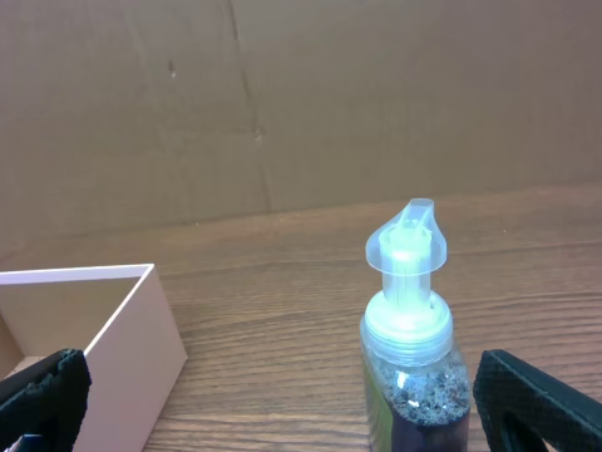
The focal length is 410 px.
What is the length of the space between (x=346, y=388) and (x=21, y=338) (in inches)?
12.57

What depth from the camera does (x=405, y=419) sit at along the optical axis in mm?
189

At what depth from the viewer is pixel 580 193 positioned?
1.816ft

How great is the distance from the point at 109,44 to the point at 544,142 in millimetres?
608

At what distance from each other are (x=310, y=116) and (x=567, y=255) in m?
0.347

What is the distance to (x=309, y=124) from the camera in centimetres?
57.5

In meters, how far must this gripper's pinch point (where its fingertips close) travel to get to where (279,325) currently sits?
0.309

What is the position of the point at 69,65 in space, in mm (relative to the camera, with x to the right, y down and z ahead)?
(-328, -227, 552)

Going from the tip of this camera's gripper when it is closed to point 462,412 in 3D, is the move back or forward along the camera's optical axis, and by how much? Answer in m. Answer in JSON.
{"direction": "forward", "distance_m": 0.095}

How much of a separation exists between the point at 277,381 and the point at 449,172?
40.4 centimetres

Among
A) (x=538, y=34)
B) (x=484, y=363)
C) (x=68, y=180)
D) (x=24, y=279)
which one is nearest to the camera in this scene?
(x=484, y=363)

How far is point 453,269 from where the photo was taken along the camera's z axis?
441mm

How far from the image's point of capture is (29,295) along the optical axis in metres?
0.359

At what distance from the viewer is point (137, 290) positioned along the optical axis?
295mm

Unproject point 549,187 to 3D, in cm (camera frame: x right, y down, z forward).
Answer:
(34.6, -5.3, 58.6)

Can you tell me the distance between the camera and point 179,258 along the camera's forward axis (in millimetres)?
549

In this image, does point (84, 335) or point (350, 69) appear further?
point (350, 69)

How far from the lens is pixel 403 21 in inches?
20.16

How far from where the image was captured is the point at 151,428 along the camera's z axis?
0.988 feet

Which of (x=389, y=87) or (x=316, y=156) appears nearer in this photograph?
(x=389, y=87)

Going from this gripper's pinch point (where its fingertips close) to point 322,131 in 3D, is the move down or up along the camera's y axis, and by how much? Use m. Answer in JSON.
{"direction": "up", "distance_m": 0.168}

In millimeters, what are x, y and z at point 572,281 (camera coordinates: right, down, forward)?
(256, 53, 399)

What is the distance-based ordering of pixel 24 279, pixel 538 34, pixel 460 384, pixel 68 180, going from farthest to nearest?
pixel 68 180 > pixel 538 34 > pixel 24 279 > pixel 460 384

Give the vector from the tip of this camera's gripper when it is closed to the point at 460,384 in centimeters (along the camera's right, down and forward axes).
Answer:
(8.1, 4.0, 10.1)

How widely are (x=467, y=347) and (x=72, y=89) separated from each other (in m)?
0.599

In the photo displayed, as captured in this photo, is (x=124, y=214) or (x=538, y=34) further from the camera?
(x=124, y=214)

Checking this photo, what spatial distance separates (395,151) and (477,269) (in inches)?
8.59
